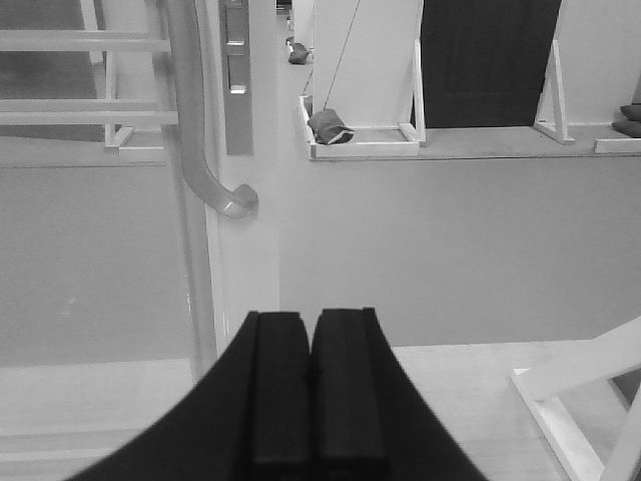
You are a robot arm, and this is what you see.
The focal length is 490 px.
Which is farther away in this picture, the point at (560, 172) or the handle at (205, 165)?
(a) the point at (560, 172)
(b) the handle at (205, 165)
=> a
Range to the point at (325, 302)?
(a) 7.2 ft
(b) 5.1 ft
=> b
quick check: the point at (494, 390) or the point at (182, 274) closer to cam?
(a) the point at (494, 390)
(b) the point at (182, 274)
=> b
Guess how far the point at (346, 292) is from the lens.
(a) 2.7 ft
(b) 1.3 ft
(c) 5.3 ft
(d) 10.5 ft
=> c
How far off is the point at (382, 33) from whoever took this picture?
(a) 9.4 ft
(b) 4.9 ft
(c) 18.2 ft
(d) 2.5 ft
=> a
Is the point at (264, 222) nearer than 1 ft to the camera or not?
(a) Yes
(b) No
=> b
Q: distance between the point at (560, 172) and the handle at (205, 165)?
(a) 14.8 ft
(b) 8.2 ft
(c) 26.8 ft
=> b
